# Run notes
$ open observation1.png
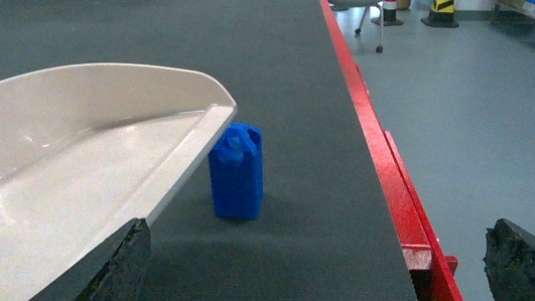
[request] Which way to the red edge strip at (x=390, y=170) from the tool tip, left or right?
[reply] right
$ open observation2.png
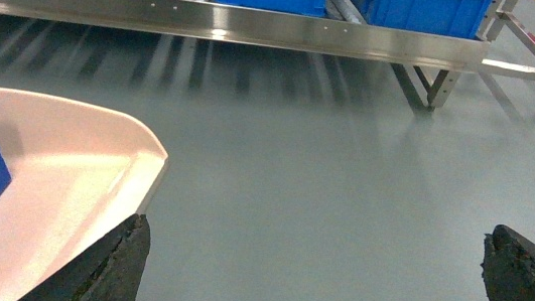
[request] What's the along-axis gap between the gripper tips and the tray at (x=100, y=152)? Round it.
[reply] approximately 15 cm
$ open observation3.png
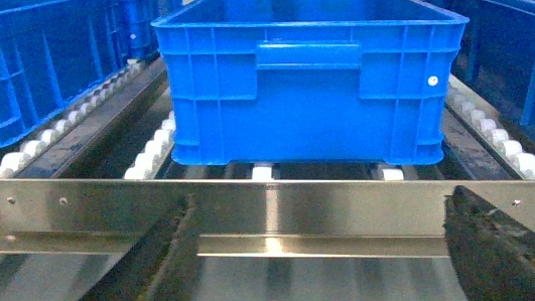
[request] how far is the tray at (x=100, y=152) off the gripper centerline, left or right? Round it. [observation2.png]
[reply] 13 cm left
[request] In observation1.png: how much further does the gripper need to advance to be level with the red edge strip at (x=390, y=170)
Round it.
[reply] approximately 33 cm
